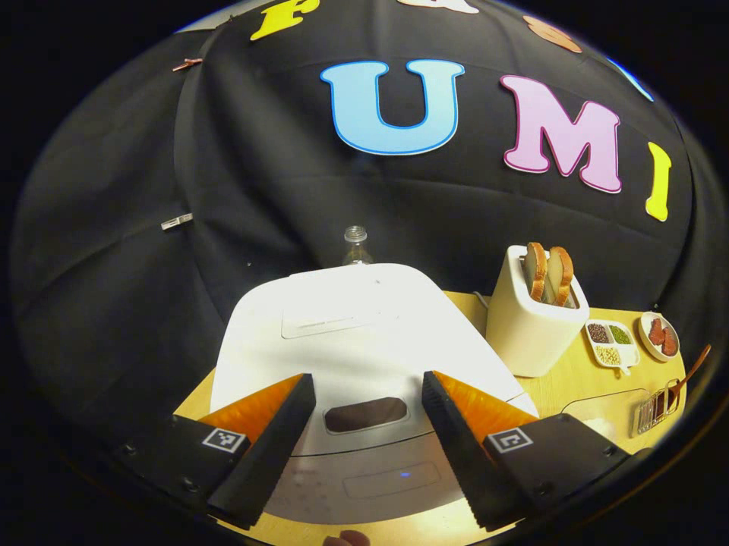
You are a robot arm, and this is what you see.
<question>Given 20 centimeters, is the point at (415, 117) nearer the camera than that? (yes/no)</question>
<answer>No.</answer>
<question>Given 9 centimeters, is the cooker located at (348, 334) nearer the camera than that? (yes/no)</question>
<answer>No.</answer>
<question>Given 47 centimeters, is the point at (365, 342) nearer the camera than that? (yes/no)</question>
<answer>Yes.</answer>
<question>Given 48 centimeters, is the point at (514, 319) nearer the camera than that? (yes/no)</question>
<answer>Yes.</answer>
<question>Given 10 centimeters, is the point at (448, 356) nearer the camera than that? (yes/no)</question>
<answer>No.</answer>
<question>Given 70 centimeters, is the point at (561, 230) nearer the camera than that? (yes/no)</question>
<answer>Yes.</answer>
